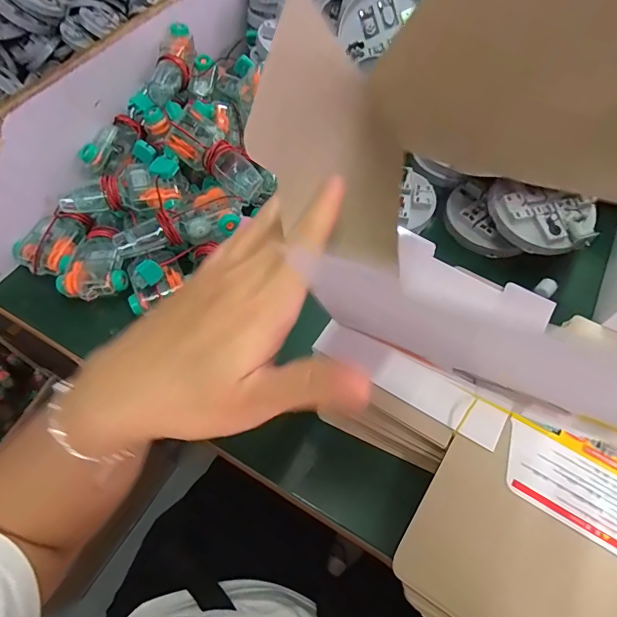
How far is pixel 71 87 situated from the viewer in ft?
1.408

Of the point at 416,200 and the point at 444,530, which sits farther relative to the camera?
the point at 416,200

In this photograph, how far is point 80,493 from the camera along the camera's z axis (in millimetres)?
228

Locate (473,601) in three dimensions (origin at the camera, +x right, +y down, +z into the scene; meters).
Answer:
(0.119, 0.212, 0.307)

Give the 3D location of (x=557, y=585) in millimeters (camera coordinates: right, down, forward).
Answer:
(174, 195, 299)

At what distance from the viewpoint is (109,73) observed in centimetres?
45.7

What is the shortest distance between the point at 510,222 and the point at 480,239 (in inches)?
1.37

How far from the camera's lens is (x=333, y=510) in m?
0.349

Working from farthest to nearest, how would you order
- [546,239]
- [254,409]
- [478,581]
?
1. [546,239]
2. [478,581]
3. [254,409]

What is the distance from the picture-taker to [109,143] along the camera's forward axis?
465 mm

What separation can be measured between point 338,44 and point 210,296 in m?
0.133

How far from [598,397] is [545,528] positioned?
0.635 feet

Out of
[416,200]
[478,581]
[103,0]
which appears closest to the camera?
[478,581]

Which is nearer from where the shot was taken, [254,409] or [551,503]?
[254,409]

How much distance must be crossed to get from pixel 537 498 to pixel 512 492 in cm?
1.7

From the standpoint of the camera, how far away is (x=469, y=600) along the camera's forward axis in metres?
0.308

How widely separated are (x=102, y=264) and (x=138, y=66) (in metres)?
0.236

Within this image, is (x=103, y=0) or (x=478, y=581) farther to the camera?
(x=103, y=0)

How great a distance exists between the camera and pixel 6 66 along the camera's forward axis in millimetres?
915

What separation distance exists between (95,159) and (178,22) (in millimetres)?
192

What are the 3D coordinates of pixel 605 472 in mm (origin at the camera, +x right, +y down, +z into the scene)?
(229, 127, 332)

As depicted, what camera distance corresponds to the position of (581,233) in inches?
16.68

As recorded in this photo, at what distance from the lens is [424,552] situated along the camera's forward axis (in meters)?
0.320
